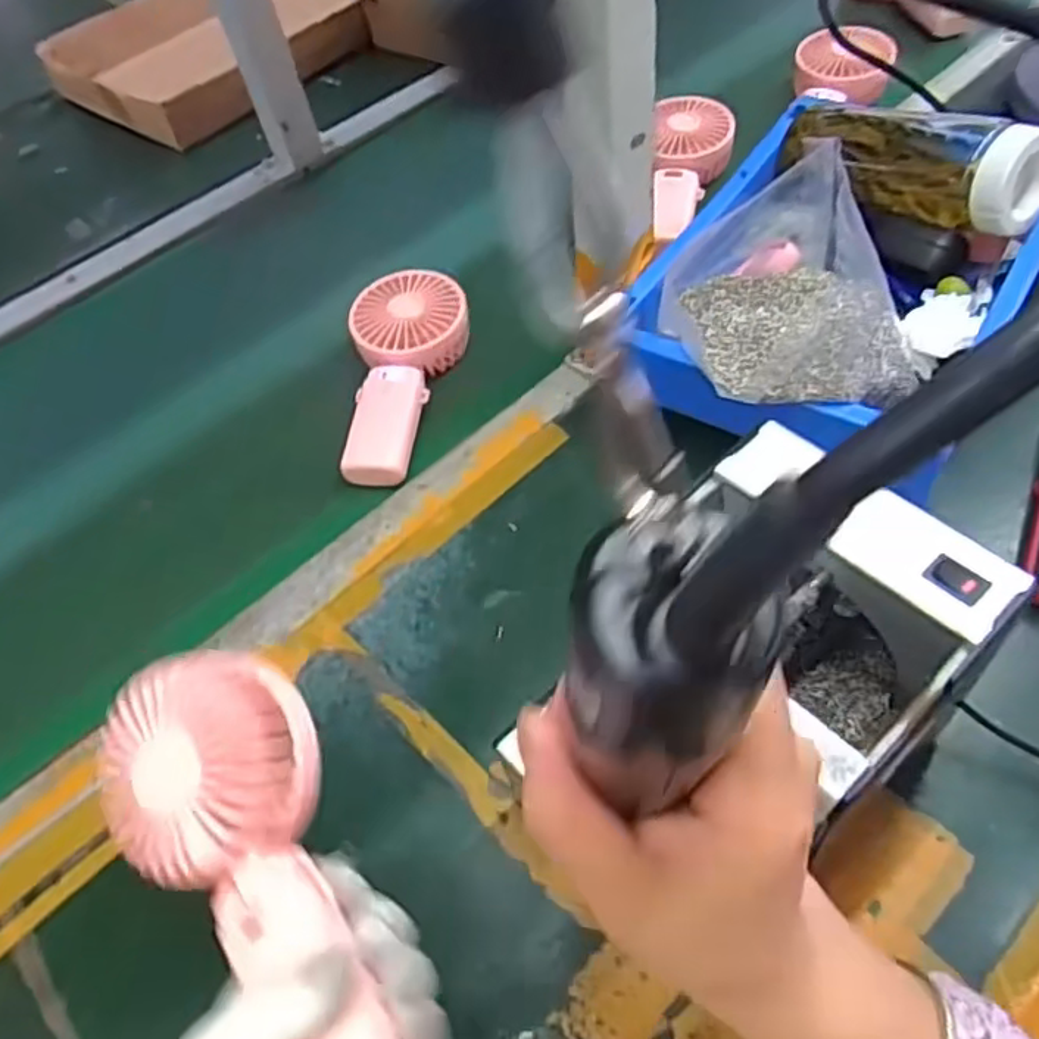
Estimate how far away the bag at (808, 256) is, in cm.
48.8
